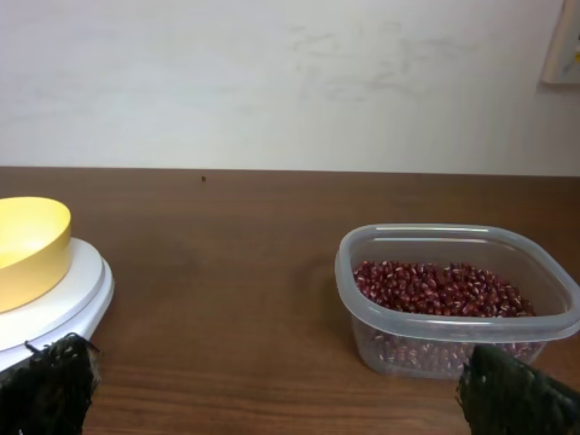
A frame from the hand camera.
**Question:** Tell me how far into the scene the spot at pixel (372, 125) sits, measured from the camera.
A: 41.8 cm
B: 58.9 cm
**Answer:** B

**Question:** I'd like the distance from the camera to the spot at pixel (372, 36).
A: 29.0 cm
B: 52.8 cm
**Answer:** B

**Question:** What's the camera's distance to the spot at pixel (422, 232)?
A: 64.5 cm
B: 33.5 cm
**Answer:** B

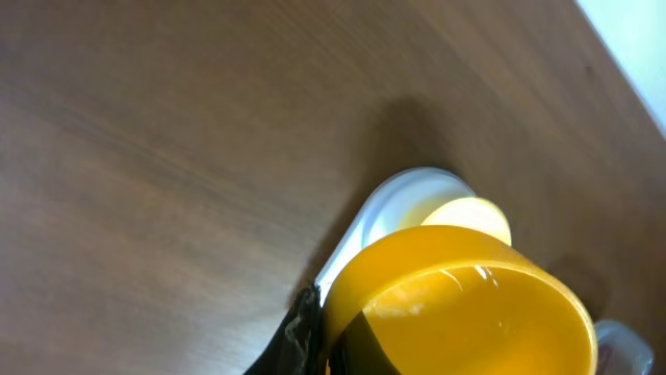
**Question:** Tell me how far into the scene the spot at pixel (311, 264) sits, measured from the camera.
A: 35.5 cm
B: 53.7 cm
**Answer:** A

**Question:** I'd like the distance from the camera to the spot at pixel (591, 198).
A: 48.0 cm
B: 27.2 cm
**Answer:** A

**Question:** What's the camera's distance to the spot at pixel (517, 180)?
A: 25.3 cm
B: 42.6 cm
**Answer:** B

